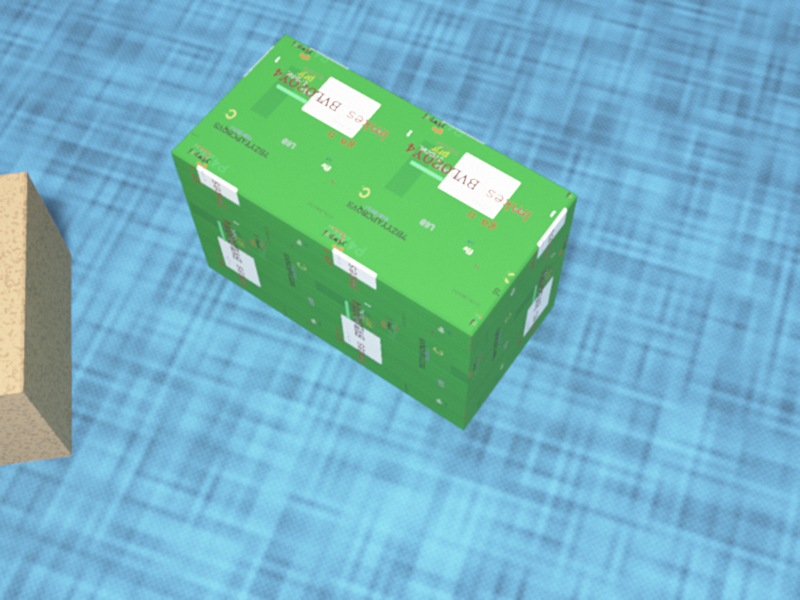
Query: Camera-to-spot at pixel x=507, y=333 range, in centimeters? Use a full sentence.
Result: The spot at pixel x=507, y=333 lies at roughly 38.4 centimetres from the camera.
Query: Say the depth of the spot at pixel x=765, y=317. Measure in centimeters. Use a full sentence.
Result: Measured from the camera, the spot at pixel x=765, y=317 is 42.8 centimetres away.
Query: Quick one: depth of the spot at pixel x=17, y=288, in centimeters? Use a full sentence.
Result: Measured from the camera, the spot at pixel x=17, y=288 is 37.3 centimetres away.
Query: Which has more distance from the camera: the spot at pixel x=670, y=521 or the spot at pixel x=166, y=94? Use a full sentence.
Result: Seen from the camera, of the spot at pixel x=166, y=94 and the spot at pixel x=670, y=521 the further one is the spot at pixel x=166, y=94.
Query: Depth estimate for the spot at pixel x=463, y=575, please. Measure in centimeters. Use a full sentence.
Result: The camera depth at the spot at pixel x=463, y=575 is 38.4 centimetres.
